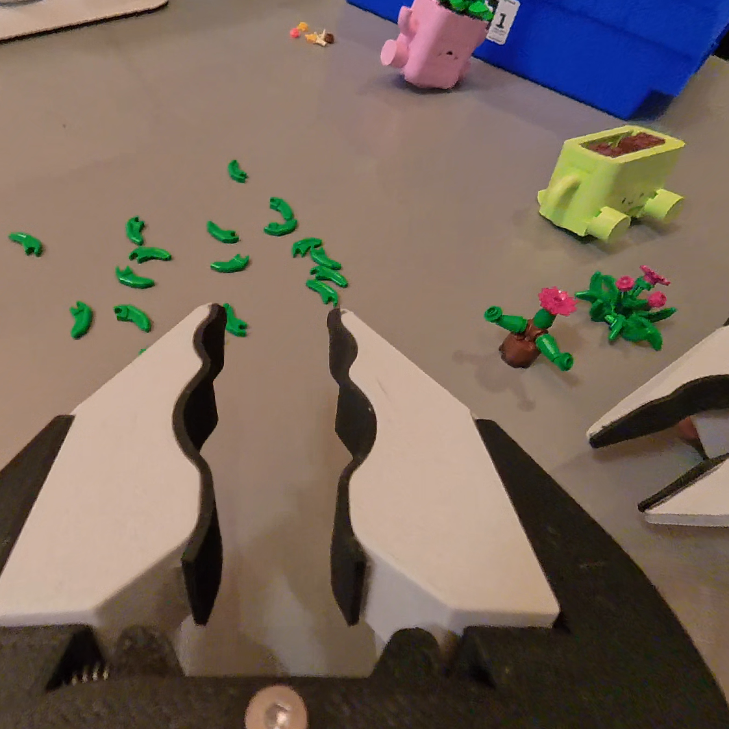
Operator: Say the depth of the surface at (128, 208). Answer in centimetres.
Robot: 25.6
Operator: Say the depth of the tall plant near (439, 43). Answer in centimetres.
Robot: 36.7
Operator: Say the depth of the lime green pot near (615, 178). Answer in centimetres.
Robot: 29.5
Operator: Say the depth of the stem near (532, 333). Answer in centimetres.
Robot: 23.9
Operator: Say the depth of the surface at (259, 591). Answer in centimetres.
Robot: 16.5
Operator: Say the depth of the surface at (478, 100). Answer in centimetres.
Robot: 40.6
